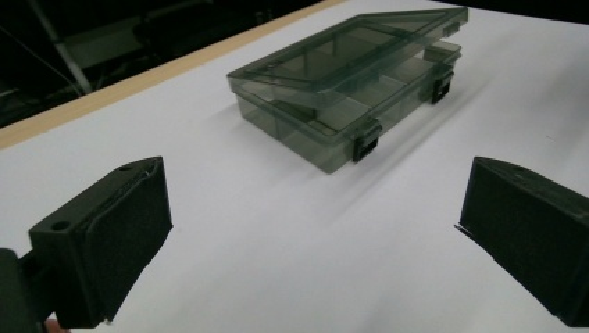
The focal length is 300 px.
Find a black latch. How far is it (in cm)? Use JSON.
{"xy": [368, 131], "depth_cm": 23.4}
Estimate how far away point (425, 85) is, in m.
0.28
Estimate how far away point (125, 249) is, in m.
0.07
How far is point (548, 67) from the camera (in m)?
0.34
